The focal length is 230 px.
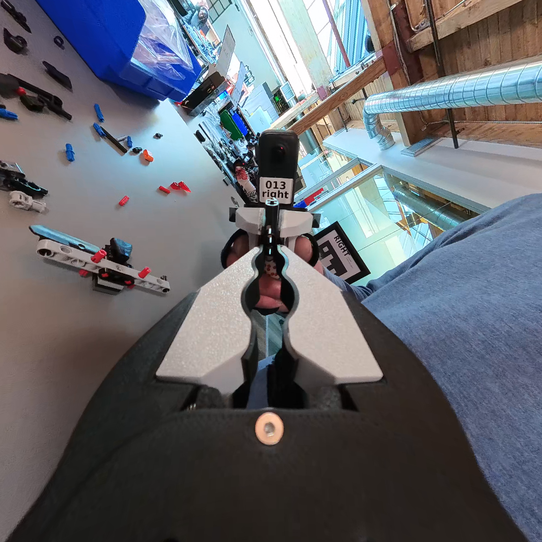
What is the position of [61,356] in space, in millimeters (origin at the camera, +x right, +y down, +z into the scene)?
(-118, 48, 128)

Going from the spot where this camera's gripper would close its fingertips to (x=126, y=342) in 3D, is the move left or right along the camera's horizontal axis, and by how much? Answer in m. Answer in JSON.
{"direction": "left", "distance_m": 0.104}

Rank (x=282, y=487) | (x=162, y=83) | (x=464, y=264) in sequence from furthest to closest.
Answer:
(x=162, y=83) > (x=464, y=264) > (x=282, y=487)

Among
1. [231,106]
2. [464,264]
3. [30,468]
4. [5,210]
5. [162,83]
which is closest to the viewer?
[30,468]

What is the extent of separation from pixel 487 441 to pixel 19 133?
0.381 metres

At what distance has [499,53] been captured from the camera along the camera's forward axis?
2363mm

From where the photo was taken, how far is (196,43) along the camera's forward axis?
4.384 metres

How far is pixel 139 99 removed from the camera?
0.380 meters

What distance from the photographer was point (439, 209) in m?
3.292

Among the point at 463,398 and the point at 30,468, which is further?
the point at 463,398

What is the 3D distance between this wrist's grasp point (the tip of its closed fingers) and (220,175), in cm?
47.6

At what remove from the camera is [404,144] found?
13.135 ft

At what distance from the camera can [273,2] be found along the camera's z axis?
470.3 centimetres

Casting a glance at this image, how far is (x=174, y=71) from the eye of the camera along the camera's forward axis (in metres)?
0.378

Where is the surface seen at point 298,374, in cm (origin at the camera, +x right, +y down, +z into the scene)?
(0.9, 3.2, 7.1)

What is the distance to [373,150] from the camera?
181.61 inches

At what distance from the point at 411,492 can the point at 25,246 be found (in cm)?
20.8

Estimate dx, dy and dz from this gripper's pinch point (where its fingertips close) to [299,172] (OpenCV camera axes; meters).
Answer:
(0.204, -0.682, 1.451)

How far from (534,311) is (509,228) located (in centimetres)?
14.5

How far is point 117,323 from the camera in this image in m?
0.163

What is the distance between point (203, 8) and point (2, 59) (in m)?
6.886

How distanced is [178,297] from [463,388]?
0.804ft

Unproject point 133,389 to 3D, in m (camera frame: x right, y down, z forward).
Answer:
(-0.036, 0.031, 0.060)

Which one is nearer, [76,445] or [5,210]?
[76,445]

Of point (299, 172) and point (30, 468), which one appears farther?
point (299, 172)

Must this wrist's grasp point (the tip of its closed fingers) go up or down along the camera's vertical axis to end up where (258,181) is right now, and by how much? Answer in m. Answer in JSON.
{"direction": "up", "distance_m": 0.092}

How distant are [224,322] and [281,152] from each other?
8.99 inches
